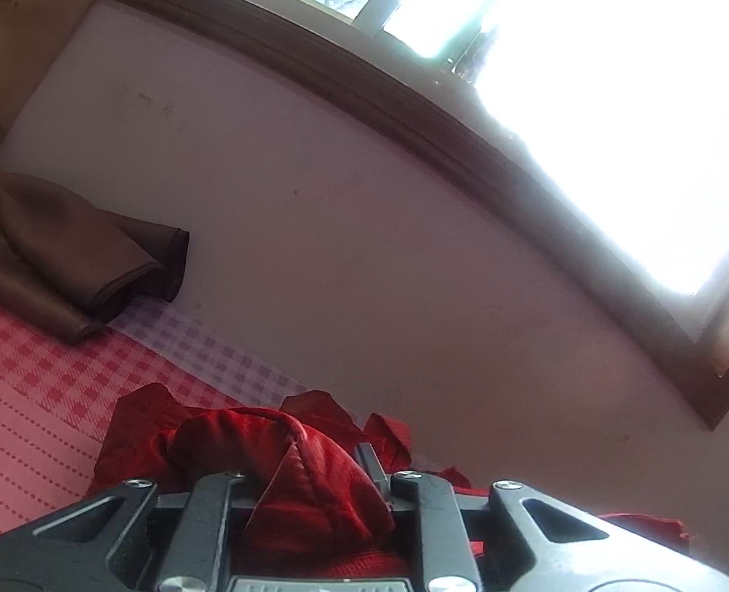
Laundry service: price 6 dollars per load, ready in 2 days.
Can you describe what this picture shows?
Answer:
A gripper holds red velvety fabric above a pink and red patterned cloth, with a brown cloth beside a pale wall and a bright window above.
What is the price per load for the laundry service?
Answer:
6 dollars
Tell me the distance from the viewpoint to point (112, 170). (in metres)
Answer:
0.510 meters
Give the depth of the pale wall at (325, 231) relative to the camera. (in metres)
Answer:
0.547 meters
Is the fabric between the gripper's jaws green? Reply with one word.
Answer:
No
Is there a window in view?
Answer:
Yes, at the upper right.
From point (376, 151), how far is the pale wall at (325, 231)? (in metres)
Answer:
0.112 meters
